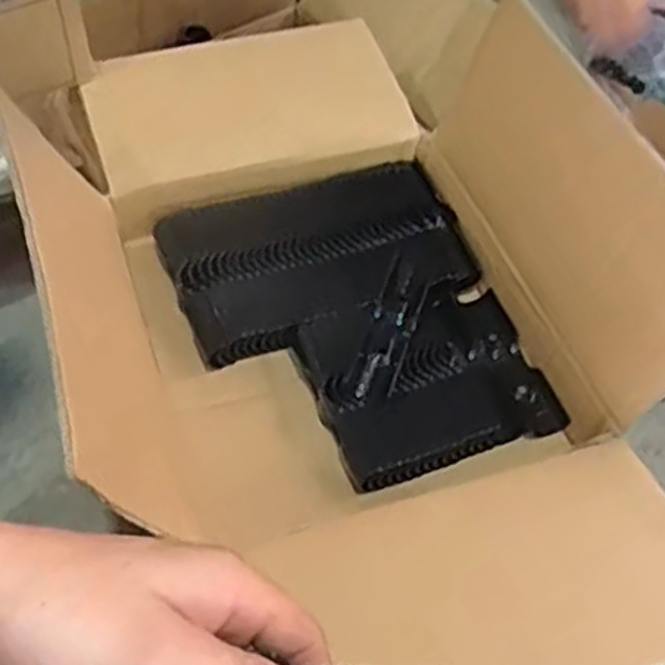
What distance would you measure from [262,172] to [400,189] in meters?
0.124

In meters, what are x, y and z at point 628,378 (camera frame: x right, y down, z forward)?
(0.188, 0.030, 0.549)

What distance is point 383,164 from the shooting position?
72.8 cm

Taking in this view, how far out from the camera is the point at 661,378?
529 mm

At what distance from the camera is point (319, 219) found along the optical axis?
72.9 centimetres

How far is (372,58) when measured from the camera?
737 mm

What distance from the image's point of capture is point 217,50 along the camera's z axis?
0.734 metres

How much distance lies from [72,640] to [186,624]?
3.4 centimetres

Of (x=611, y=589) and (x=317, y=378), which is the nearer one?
(x=611, y=589)

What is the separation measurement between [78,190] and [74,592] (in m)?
0.394

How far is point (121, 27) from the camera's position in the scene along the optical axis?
853mm

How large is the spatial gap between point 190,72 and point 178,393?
0.936ft

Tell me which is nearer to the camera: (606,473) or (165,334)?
(606,473)

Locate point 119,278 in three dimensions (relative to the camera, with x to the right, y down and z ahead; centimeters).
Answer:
(-15.5, -3.9, 61.0)

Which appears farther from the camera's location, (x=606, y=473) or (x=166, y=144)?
(x=166, y=144)

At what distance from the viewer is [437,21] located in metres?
0.911

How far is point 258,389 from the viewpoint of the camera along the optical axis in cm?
62.3

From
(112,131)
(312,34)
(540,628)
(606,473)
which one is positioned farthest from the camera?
(312,34)

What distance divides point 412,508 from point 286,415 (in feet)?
0.482

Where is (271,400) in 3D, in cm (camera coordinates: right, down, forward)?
(-4.5, 5.0, 62.0)

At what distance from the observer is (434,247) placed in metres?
0.675

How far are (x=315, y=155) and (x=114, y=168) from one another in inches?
6.49

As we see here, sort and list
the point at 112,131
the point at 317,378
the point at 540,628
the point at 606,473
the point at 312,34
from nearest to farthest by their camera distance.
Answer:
the point at 540,628, the point at 606,473, the point at 317,378, the point at 112,131, the point at 312,34
